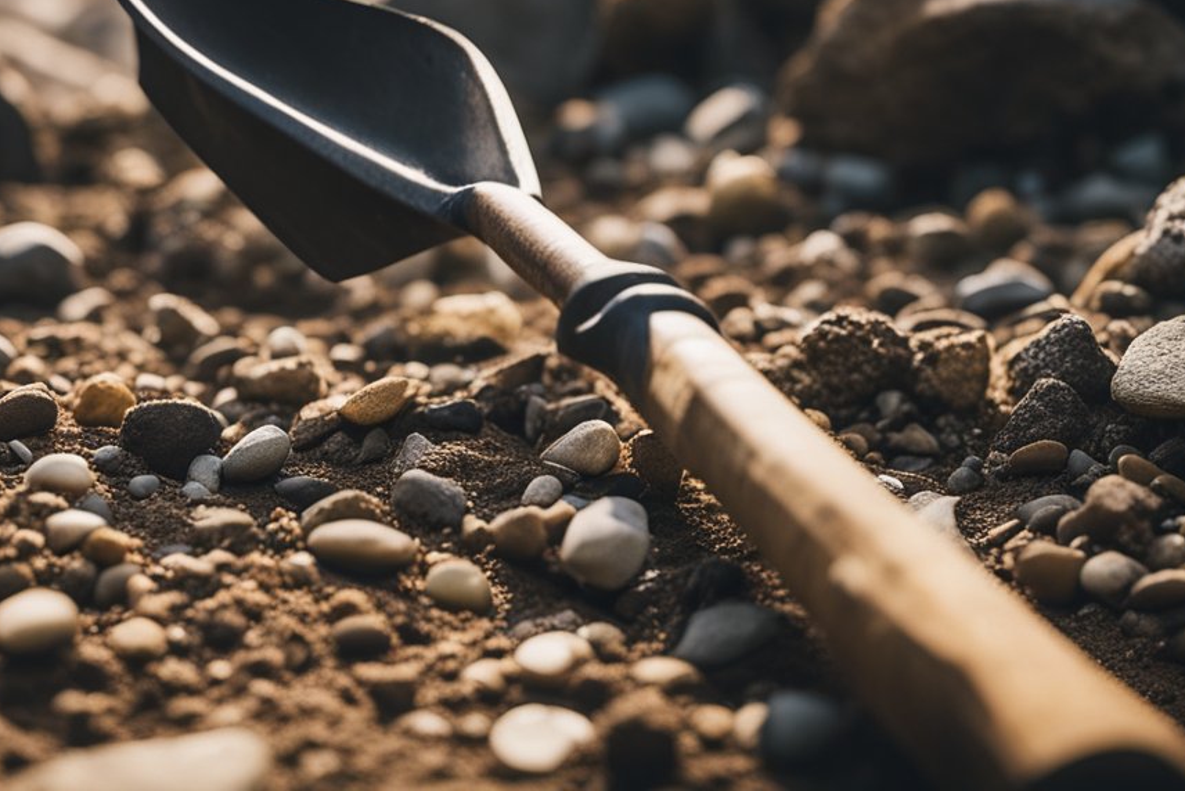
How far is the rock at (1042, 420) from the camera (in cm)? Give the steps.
Endpoints: (996, 434), (1089, 433)
Actual span: about 2.7 cm
Span in pixels = sqrt((1089 - 996)^2 + (434 - 433)^2) = 93 px
Focal length: about 2720 px
Distance = focal length * actual span / span in pixels = 2720 * 2.7 / 93 = 79.0 cm
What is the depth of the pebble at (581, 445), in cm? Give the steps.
Endpoints: (541, 454), (621, 454)
Actual span: about 2.3 cm
Span in pixels = 621 - 541 = 80 px
Distance = focal length * actual span / span in pixels = 2720 * 2.3 / 80 = 78.2 cm
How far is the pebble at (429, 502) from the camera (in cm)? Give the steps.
Endpoints: (390, 498), (466, 498)
Actual span: about 2.1 cm
Span in pixels = 466 - 390 = 76 px
Distance = focal length * actual span / span in pixels = 2720 * 2.1 / 76 = 75.2 cm
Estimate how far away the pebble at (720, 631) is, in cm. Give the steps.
Endpoints: (673, 653), (777, 617)
Actual span: about 2.8 cm
Span in pixels = sqrt((777 - 673)^2 + (653 - 617)^2) = 110 px
Distance = focal length * actual span / span in pixels = 2720 * 2.8 / 110 = 69.2 cm
